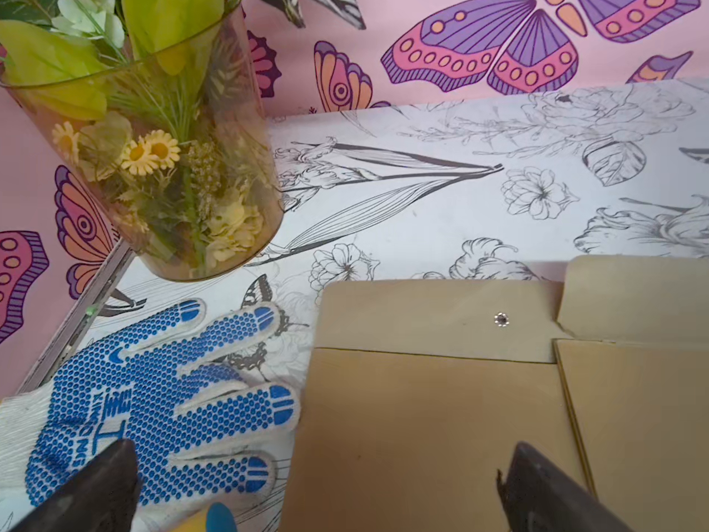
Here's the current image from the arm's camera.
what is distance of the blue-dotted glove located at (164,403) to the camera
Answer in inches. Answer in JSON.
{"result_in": 9.2}
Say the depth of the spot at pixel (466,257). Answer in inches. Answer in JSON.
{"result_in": 11.4}
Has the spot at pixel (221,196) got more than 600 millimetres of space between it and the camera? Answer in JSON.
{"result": false}
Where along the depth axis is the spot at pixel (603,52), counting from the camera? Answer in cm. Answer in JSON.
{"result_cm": 42.3}
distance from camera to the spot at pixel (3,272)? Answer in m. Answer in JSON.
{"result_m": 0.298}
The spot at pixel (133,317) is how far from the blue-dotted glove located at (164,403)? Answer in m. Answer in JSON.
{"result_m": 0.091}
